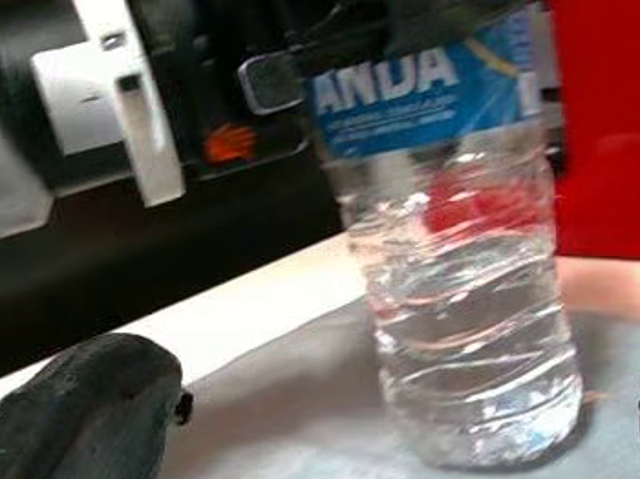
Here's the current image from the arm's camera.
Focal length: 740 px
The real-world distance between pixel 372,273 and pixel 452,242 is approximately 1.0 in.
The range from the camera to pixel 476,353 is 7.6 in.
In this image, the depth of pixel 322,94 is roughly 7.0 in.
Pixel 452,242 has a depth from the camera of 7.3 in.
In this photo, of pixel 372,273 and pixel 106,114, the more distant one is pixel 372,273.
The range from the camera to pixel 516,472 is 7.5 in.
